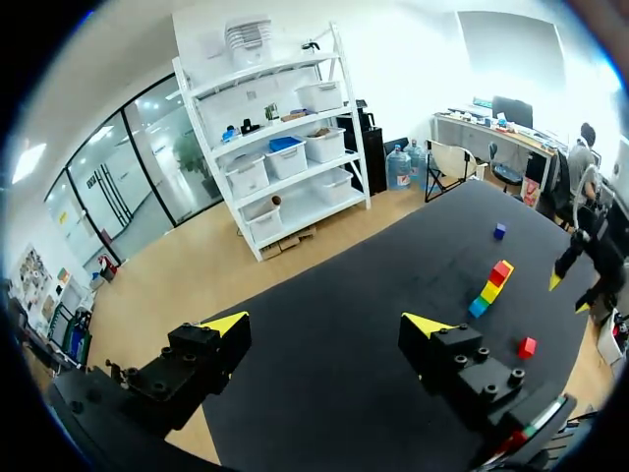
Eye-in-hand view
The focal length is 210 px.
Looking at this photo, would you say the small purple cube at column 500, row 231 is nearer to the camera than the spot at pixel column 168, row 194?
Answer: Yep.
